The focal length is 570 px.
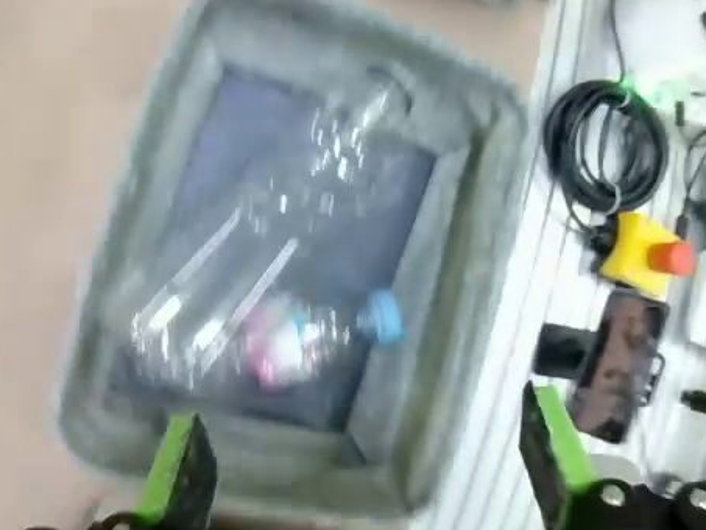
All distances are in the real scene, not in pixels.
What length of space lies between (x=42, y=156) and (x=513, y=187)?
0.306m

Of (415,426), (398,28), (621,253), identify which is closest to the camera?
(398,28)

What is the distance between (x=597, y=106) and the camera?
0.577 m

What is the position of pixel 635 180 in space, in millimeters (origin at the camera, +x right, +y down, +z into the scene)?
(329, -99, 600)

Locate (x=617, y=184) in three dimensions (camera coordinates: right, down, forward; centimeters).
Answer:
(30.4, -9.2, 59.7)

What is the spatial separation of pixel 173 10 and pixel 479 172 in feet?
0.782

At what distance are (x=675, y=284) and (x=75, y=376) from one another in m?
0.672

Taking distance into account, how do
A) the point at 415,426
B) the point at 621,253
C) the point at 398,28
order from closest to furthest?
1. the point at 398,28
2. the point at 415,426
3. the point at 621,253

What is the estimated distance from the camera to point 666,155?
0.604 metres

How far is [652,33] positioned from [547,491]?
0.606 metres

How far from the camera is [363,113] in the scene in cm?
37.6

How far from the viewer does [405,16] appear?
0.396m

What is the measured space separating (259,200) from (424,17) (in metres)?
0.189

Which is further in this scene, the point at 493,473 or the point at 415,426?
the point at 493,473

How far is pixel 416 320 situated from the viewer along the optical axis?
15.26 inches

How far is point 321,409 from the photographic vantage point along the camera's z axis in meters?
0.377

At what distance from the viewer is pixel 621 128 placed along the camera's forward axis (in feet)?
1.967

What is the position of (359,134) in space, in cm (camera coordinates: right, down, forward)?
(0.4, -8.9, 38.1)

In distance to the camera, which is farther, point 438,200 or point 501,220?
point 438,200

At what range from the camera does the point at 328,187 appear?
14.84 inches

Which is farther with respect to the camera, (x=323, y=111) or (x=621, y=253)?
(x=621, y=253)

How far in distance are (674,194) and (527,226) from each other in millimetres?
225

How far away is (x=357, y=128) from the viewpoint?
1.246 feet
